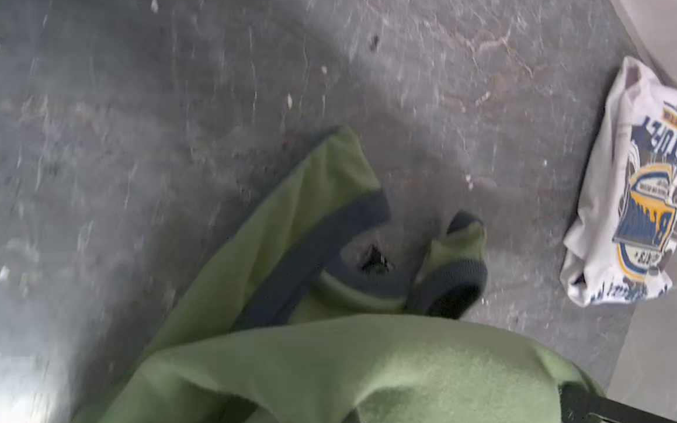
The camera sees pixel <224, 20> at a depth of 18cm.
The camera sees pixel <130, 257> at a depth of 18cm.
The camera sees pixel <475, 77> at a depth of 29cm.
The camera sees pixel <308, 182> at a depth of 21cm.
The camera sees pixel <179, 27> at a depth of 17cm.
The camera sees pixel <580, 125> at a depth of 40cm.
